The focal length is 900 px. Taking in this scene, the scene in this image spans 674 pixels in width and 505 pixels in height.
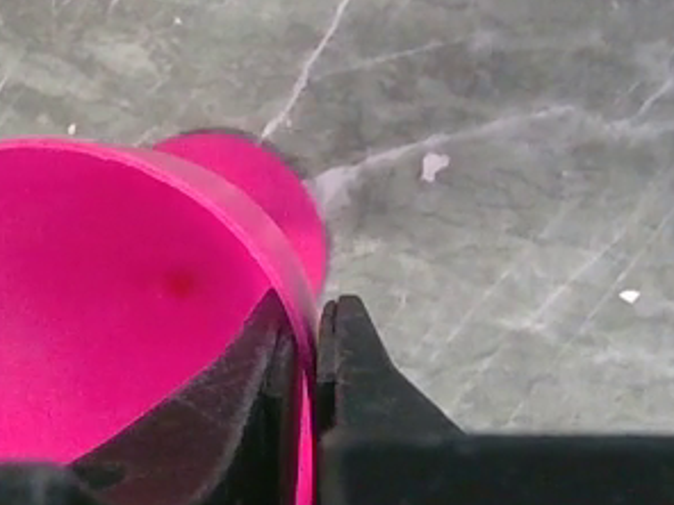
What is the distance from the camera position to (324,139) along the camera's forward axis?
0.283 m

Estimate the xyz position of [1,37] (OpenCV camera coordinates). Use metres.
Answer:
(-0.106, -0.068, 0.280)

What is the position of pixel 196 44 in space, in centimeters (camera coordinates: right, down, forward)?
(-4.4, -6.6, 28.0)

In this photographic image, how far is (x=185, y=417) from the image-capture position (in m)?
0.091

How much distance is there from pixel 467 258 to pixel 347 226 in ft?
0.132

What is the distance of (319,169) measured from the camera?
28.5 centimetres

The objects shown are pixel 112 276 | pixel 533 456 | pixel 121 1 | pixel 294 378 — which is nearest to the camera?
pixel 533 456

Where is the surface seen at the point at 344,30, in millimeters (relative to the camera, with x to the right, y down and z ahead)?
(3, -70, 278)

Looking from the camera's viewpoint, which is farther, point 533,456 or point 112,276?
point 112,276

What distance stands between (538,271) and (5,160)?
18.6cm

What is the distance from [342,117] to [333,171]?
0.018 metres

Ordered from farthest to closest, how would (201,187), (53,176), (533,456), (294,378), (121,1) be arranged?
(121,1) > (53,176) > (201,187) > (294,378) > (533,456)

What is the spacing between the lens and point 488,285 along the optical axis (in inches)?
11.40

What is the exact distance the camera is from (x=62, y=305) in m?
0.177

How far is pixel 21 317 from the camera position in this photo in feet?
0.570

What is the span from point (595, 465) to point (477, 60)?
0.256m

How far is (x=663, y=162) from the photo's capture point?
11.14 inches

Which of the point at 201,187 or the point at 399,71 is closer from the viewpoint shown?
the point at 201,187

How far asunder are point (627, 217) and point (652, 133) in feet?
0.092

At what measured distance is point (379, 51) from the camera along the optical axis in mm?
279

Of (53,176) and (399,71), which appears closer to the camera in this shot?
(53,176)

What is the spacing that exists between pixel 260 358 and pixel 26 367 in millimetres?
83

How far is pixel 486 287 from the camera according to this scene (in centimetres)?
29.0
